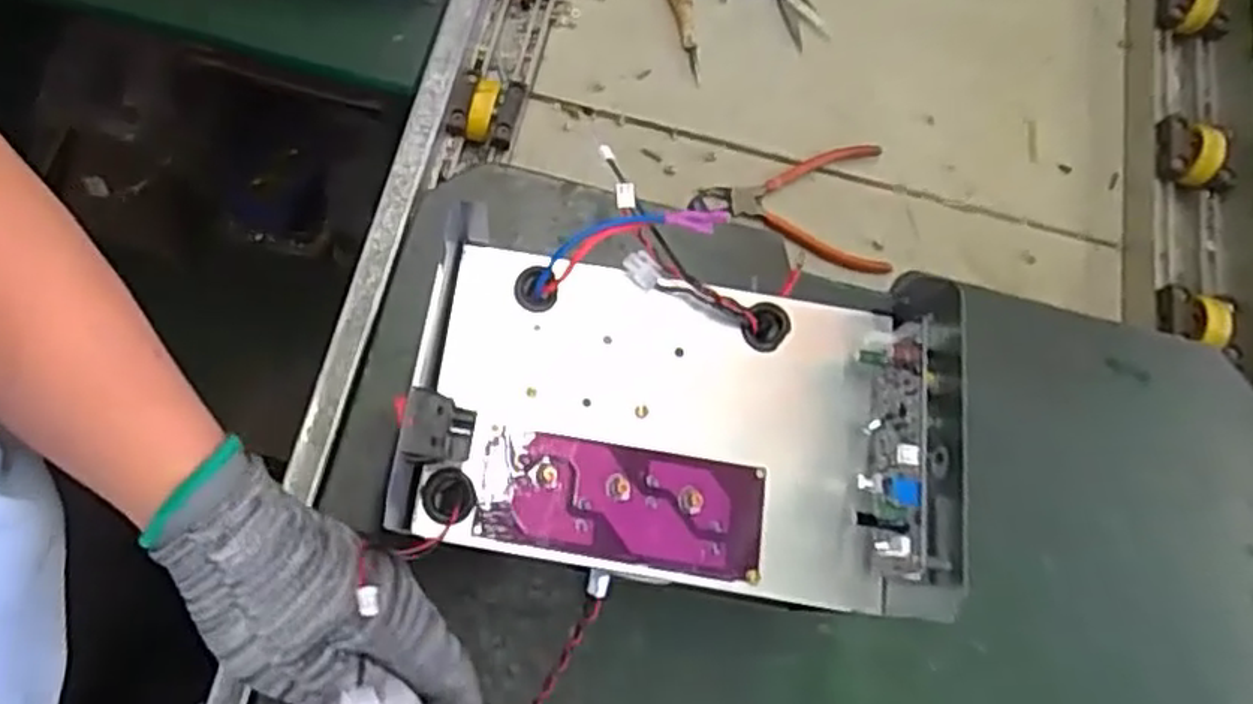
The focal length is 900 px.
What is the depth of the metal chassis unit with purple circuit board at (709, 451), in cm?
43.5
